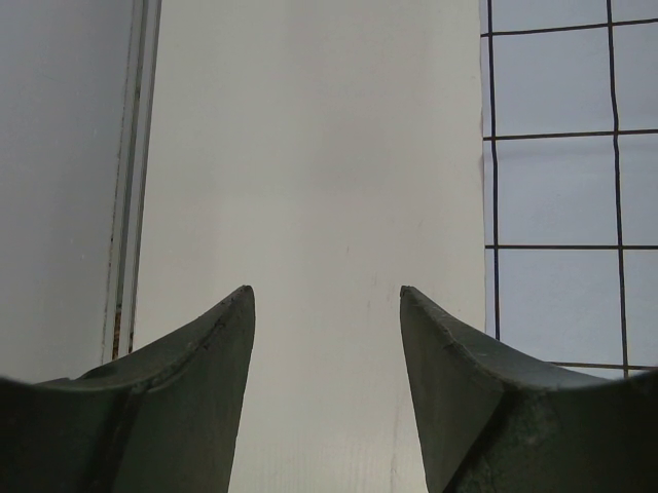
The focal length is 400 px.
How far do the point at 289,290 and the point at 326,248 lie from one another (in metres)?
0.04

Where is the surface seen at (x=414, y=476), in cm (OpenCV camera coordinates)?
(6.0, 16.6, 28.8)

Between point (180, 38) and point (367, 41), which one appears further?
point (180, 38)

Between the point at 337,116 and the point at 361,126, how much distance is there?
2.1 cm

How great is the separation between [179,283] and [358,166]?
0.579ft

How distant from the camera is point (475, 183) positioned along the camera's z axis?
0.975ft

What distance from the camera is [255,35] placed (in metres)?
0.34

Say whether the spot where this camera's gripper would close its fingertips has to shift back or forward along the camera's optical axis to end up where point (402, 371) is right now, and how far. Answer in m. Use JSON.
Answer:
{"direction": "forward", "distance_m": 0.146}

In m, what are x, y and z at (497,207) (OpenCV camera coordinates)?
(0.121, -0.029, 0.293)

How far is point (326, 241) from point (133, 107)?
25.8cm

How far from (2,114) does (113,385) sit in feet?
1.09

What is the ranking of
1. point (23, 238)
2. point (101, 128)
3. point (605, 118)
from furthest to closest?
point (101, 128) > point (23, 238) > point (605, 118)

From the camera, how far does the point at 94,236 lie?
38.1 cm

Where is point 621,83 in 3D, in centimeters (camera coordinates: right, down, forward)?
(20.8, -11.8, 28.4)

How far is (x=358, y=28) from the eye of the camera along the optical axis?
0.32m

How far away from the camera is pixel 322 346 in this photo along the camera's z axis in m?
0.31

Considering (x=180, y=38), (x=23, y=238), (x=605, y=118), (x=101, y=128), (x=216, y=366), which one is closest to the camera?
(x=216, y=366)

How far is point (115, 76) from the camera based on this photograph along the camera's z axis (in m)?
0.40

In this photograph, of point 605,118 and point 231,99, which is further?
point 231,99

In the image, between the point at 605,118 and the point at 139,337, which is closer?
the point at 605,118

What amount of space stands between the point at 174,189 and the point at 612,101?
0.35 metres

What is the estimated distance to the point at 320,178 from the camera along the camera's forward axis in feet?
1.05

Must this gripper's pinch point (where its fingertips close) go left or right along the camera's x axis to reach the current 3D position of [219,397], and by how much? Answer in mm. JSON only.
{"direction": "left", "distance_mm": 27}

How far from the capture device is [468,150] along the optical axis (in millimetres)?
300

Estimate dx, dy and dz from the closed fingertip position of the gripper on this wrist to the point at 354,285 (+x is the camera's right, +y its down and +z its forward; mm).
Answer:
(19, 10, 158)

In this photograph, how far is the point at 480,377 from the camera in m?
0.07

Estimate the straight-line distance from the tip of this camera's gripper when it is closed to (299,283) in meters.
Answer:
0.17
